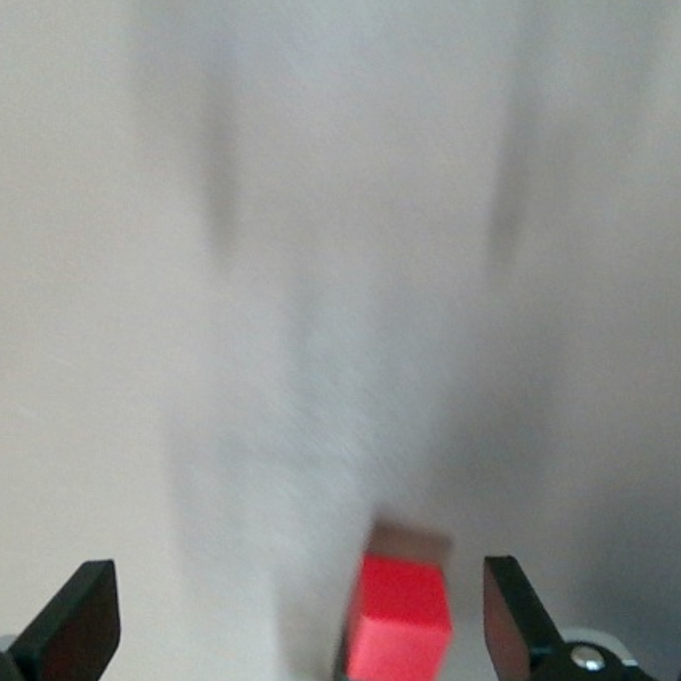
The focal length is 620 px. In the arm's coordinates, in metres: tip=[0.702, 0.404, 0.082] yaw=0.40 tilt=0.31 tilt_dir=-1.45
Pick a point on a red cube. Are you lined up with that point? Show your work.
Red cube: pixel (399, 620)
Where the gripper would land: (329, 412)
Offset right in the picture ≈ 0.028 m
Offset up in the picture ≈ -0.065 m
Picture right, in the arm's axes = (cos(yaw), sin(yaw)) = (cos(0.40), sin(0.40)) = (0.921, 0.389)
Picture up, in the arm's axes = (-sin(yaw), cos(yaw)) = (-0.389, 0.921)
Move = offset right · picture right + offset up · picture up = 0.028 · (0.921, 0.389) + (-0.065) · (-0.389, 0.921) = (0.051, -0.049) m
New position = tip + move = (0.702, 0.404) + (0.051, -0.049) = (0.753, 0.355) m
Length of the move = √(0.051² + (-0.049)²) = 0.071 m
Lined up (within 0.02 m)? 0.071 ≥ 0.02, so no
